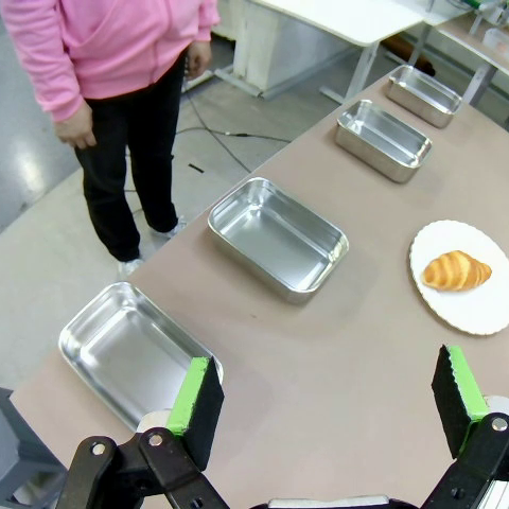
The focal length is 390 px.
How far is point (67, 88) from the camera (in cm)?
60.0
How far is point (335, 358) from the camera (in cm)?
51.0
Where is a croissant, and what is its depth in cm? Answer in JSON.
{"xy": [457, 271], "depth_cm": 57.2}
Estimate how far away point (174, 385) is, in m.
0.442
